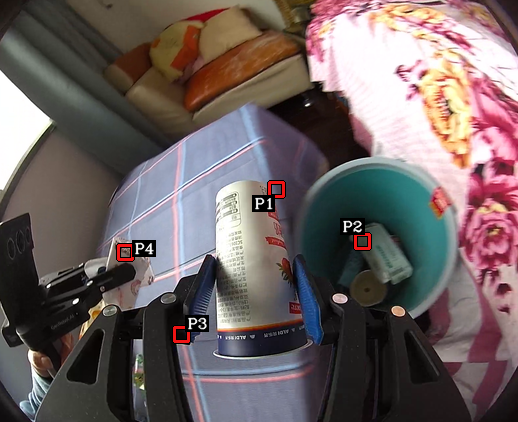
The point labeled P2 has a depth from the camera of 14.8 inches.
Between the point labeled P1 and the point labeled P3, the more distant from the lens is the point labeled P1.
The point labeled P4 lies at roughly 6.3 inches from the camera.
